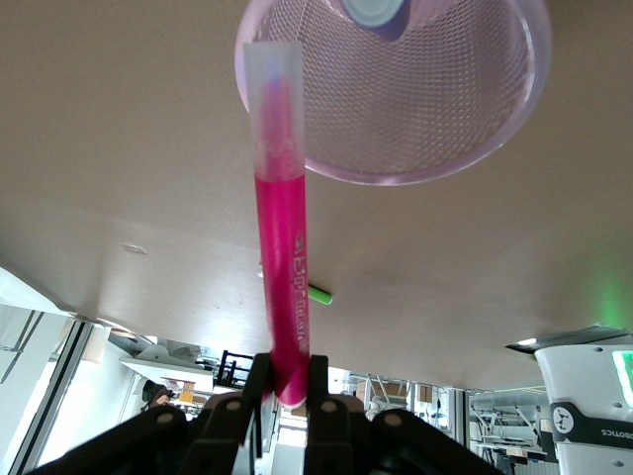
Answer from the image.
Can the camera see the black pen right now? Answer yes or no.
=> no
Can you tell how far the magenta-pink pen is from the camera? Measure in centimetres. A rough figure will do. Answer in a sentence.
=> Relative to the camera, the magenta-pink pen sits at a depth of 11cm.
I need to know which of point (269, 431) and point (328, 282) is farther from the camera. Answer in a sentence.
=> Of the pair point (269, 431) and point (328, 282), the one farther out is point (328, 282).
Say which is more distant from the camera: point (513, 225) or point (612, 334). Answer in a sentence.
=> Between point (513, 225) and point (612, 334), the more distant from the lens is point (612, 334).
